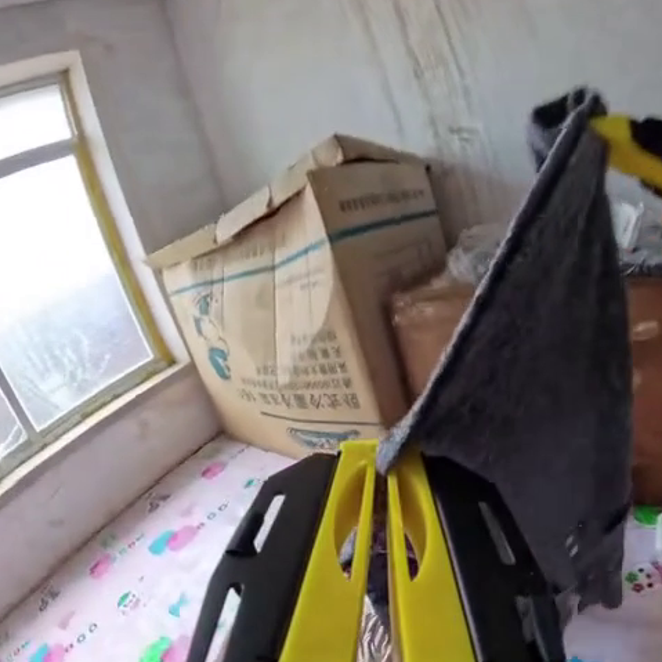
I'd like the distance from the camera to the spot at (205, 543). 126.6 cm
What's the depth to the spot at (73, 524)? 143.8 cm
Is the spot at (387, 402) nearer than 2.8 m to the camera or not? yes
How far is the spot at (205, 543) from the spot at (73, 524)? 75.2 cm
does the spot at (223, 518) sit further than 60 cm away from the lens yes
